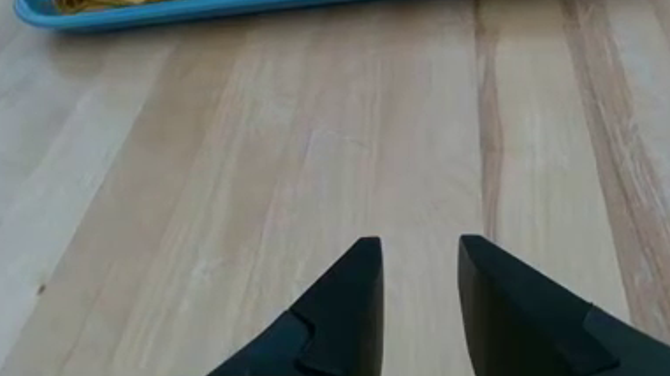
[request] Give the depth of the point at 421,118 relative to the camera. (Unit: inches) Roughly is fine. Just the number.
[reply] 11
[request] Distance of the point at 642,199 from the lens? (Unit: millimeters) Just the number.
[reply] 218
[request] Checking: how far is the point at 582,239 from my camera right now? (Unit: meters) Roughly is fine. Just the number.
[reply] 0.21
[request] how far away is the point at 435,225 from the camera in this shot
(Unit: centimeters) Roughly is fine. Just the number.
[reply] 23
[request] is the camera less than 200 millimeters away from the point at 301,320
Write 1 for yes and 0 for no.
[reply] 1
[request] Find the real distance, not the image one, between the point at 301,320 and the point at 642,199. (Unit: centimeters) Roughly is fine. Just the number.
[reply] 19
